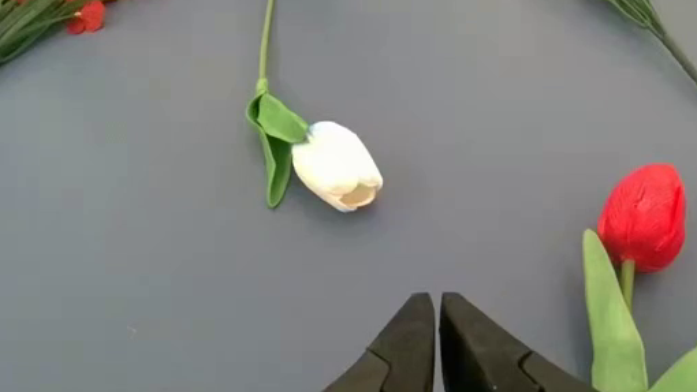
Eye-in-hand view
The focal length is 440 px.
Q1. From where this photo was taken, how far away is the single red tulip seen at (643, 216)?
A1. Looks like 0.167 m.

Q2. Measure longest side of the single red tulip seen at (643, 216).
A2. close to 0.044 m

